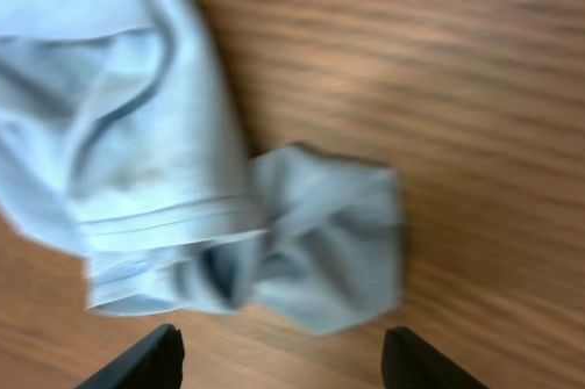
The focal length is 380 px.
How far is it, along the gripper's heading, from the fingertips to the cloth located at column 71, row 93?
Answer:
14 centimetres
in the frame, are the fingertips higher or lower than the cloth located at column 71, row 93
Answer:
Lower
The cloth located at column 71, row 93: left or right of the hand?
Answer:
Left
